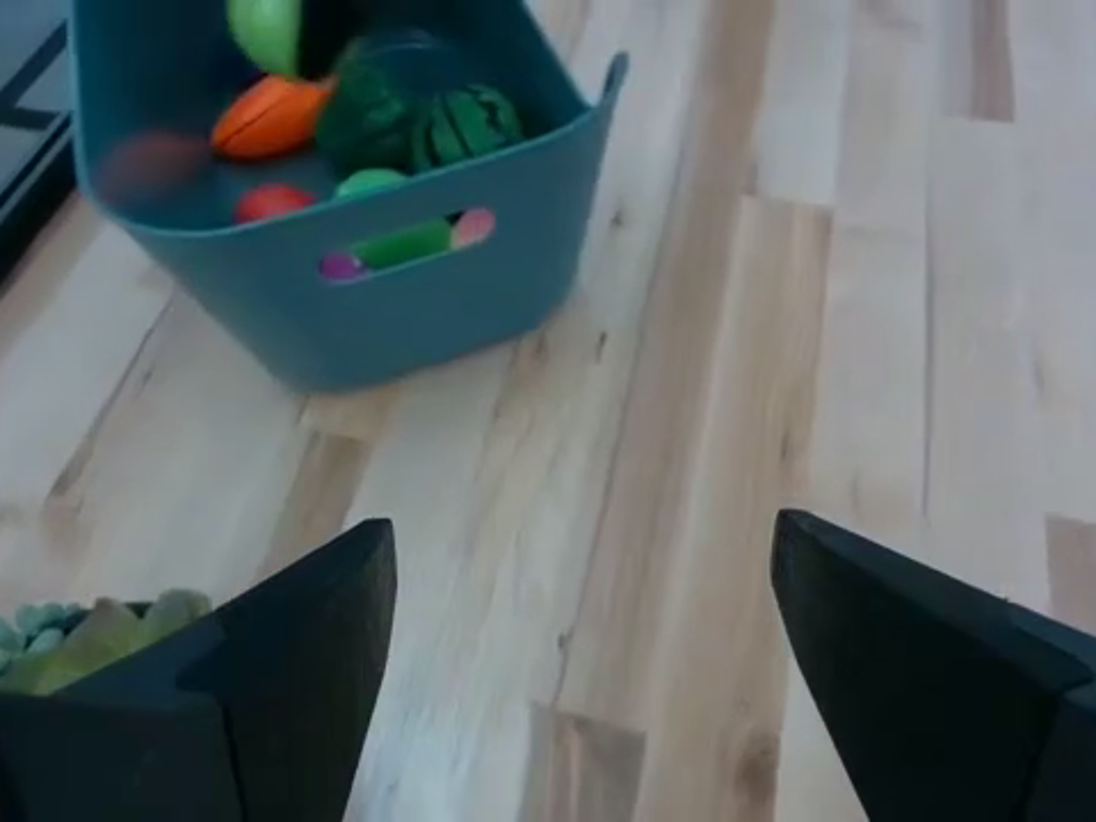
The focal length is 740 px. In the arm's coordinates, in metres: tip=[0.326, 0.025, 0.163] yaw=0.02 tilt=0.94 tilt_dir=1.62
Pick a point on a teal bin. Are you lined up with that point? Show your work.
Teal bin: at (339, 334)
Going straight down, the gripper lands at: (566, 755)
Offset right in the picture ≈ -0.081 m
Offset up in the picture ≈ 0.141 m
Picture right, in the arm's axes = (cos(yaw), sin(yaw)) = (cos(0.02), sin(0.02)) = (1.000, 0.020)
Picture up, in the arm's axes = (-sin(yaw), cos(yaw)) = (-0.020, 1.000)
Move = offset right · picture right + offset up · picture up = -0.081 · (1.000, 0.020) + 0.141 · (-0.020, 1.000) = (-0.084, 0.139) m
Goal = tip + move = (0.326, 0.025) + (-0.084, 0.139) = (0.242, 0.164) m
Distance to move = √((-0.084)² + 0.139²) = 0.162 m
Lined up (within 0.02 m)? 0.162 ≥ 0.02, so no
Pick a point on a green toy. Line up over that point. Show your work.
Green toy: at (466, 126)
Going straight down, the gripper lands at: (566, 755)
Offset right in the picture ≈ -0.034 m
Offset up in the picture ≈ 0.253 m
Picture right, in the arm's axes = (cos(yaw), sin(yaw)) = (cos(0.02), sin(0.02)) = (1.000, 0.020)
Picture up, in the arm's axes = (-sin(yaw), cos(yaw)) = (-0.020, 1.000)
Move = offset right · picture right + offset up · picture up = -0.034 · (1.000, 0.020) + 0.253 · (-0.020, 1.000) = (-0.039, 0.252) m
Goal = tip + move = (0.326, 0.025) + (-0.039, 0.252) = (0.287, 0.277) m
Distance to move = √((-0.039)² + 0.252²) = 0.255 m
Lined up already (within 0.02 m)? 0.255 ≥ 0.02, so no
